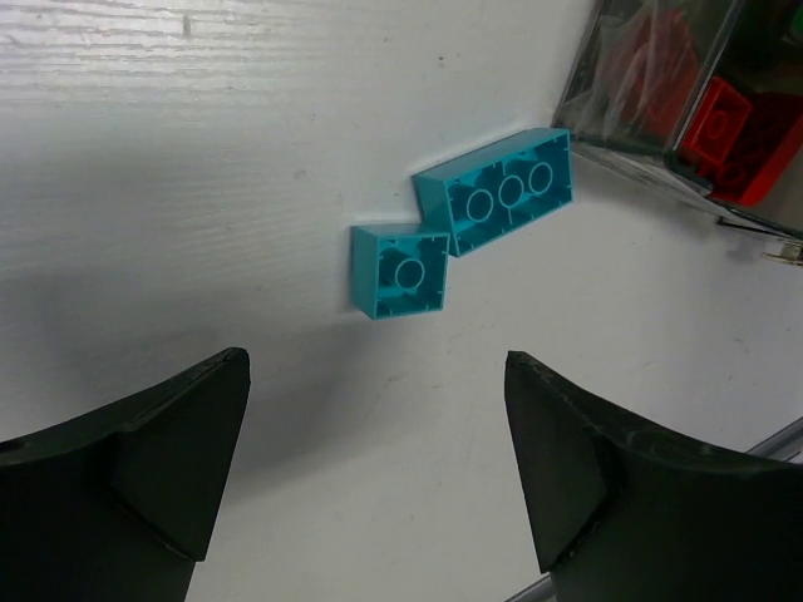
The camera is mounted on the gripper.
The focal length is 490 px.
Side to side, the width of the cyan lego seen at (486, 193) is about 3.5 centimetres.
The maximum extent of the cyan lego seen at (486, 193) is roughly 6.7 centimetres.
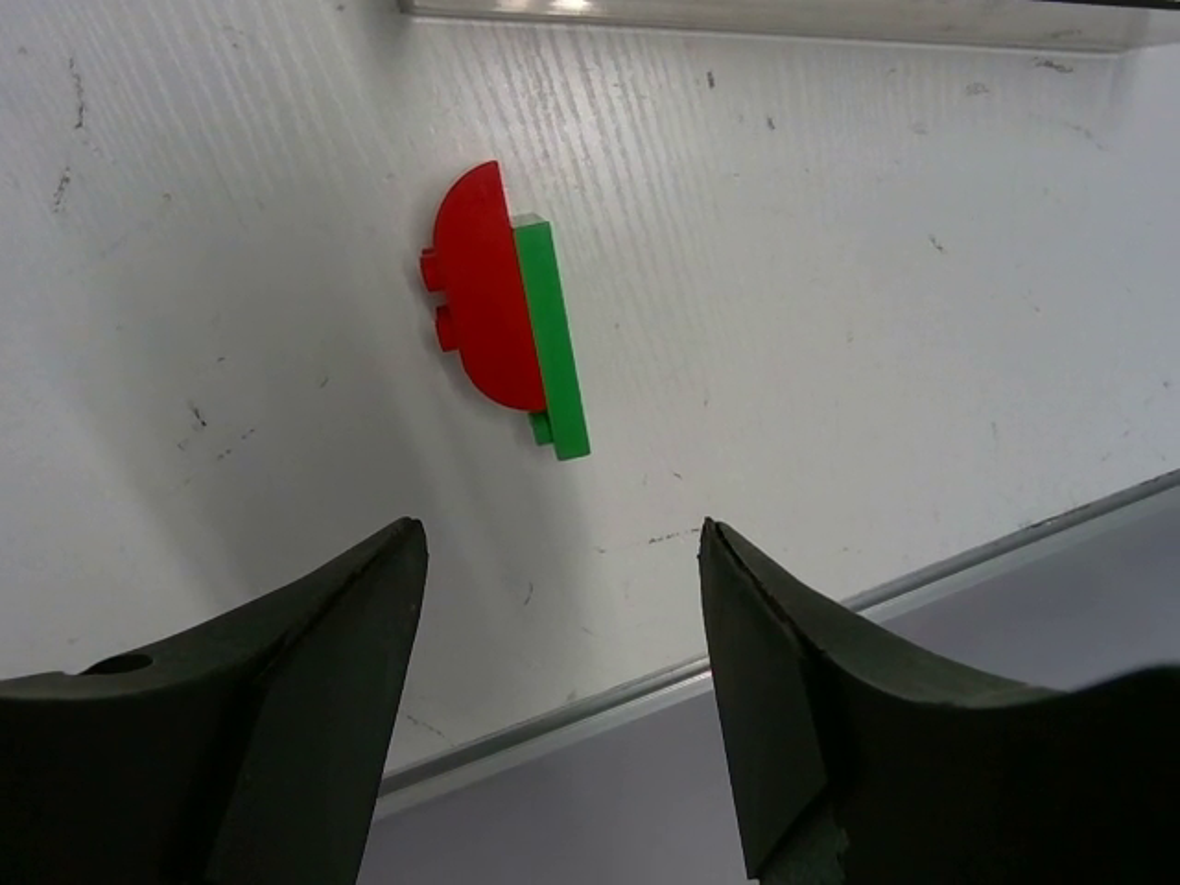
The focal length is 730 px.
Side to side, the width of the red half-round lego seen at (469, 266) is about 1.9 centimetres.
The maximum extent of the red half-round lego seen at (469, 266) is roughly 5.4 centimetres.
